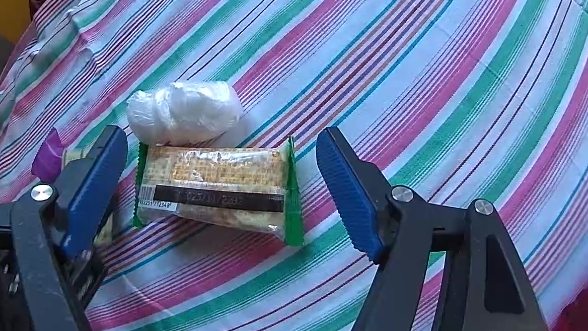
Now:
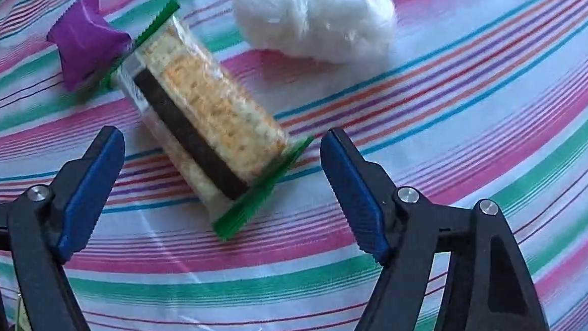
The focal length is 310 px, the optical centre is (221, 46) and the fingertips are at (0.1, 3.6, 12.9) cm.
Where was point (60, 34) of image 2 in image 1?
[38, 168]
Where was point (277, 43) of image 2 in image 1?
[162, 138]
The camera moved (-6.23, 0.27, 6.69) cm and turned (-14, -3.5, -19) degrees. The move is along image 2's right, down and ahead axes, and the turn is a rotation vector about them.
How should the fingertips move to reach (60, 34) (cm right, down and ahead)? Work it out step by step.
In image 1: (38, 168)
Lens distortion: too large to triangulate
Depth ~ 18.8 cm
Right of the camera ~ -10.8 cm
Down from the camera ~ -0.8 cm
From the fingertips = (right, down, depth) - fingertips = (-10.8, -0.8, 18.8) - (0.1, 3.6, 12.9) = (-10.9, -4.4, 5.9) cm
Would the fingertips close on that exact spot? no
